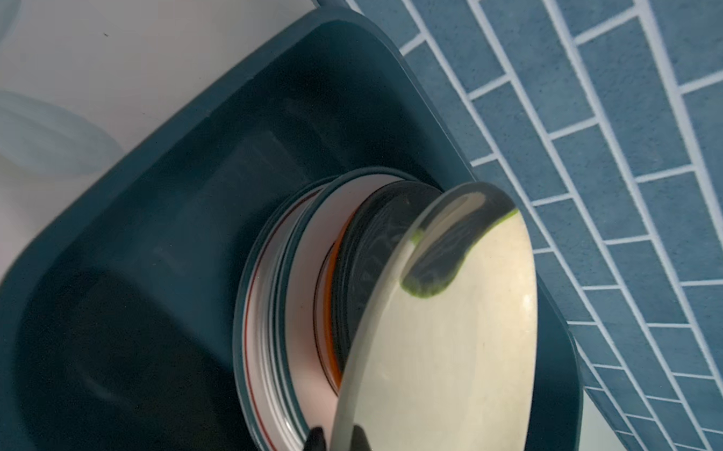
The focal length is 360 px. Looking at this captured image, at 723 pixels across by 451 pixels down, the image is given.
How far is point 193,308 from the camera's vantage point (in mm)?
187

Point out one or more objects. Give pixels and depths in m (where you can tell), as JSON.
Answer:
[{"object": "cream round plate", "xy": [446, 355], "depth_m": 0.151}, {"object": "blue brick-pattern wall", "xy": [668, 104], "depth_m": 0.270}, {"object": "dark teal rounded plastic bin", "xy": [143, 227]}]

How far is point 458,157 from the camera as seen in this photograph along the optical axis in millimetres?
256

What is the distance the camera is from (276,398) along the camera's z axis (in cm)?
17.1

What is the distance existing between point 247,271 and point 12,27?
15.4 centimetres

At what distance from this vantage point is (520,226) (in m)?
0.176

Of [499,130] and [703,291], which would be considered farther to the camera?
[703,291]

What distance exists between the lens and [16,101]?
0.155 meters

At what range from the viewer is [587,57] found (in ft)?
0.884

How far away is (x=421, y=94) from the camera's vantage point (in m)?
0.238

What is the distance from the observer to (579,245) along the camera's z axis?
1.270 ft

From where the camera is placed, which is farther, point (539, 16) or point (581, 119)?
point (581, 119)

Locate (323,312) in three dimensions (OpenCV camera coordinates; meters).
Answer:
(-0.020, 0.041, 0.179)

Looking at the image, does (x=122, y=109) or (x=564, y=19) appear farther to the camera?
(x=564, y=19)

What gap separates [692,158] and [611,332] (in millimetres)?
242

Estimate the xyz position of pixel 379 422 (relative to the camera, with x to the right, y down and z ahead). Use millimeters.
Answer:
(5, 59, 115)

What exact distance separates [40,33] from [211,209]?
11.2 centimetres

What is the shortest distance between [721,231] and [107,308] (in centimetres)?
43.8
